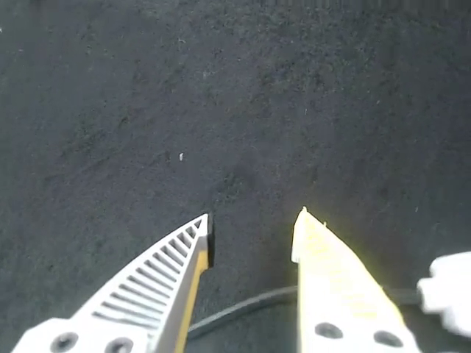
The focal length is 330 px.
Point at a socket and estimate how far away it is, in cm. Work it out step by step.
Location: (449, 289)
Opposite edges: (444, 256), (444, 327)
Size in pixels = 327 - 256 = 71 px
Real size ≈ 2.8 cm
Depth = focal length · real size / size in pixels = 330 · 2.8 / 71 = 13.0 cm
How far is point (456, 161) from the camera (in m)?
0.155
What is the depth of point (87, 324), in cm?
7.6
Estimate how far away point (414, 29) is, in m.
0.179
